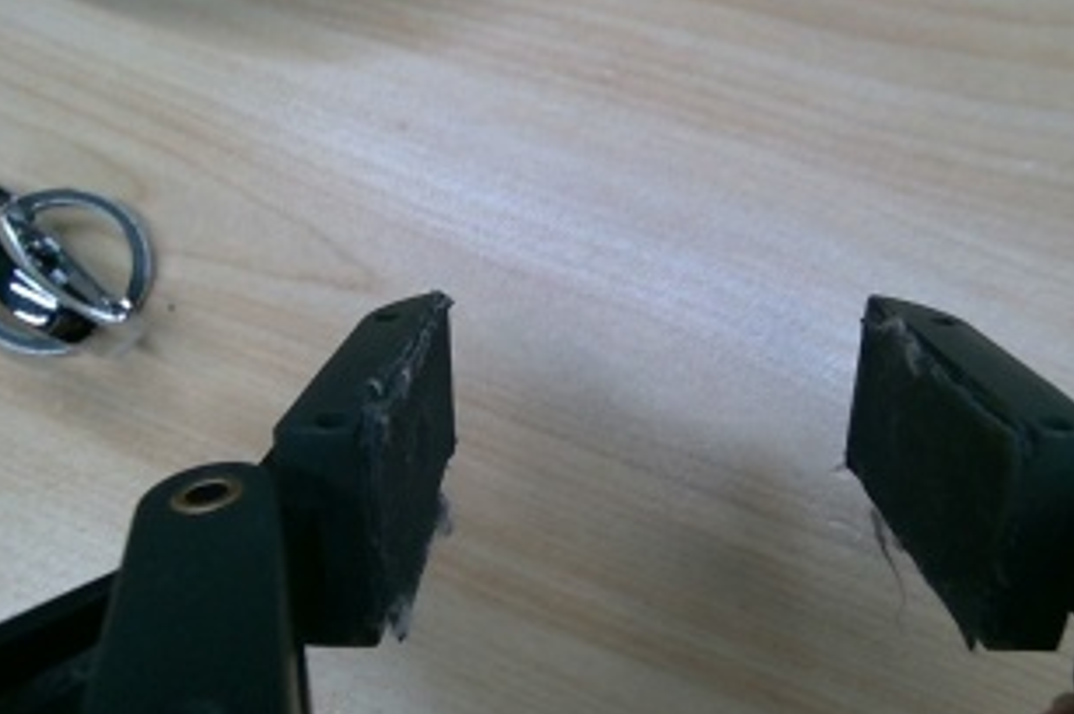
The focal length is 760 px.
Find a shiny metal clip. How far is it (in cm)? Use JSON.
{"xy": [43, 309], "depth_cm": 11.1}
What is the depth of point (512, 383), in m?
0.128
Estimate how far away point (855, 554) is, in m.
0.119
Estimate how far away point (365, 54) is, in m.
0.152
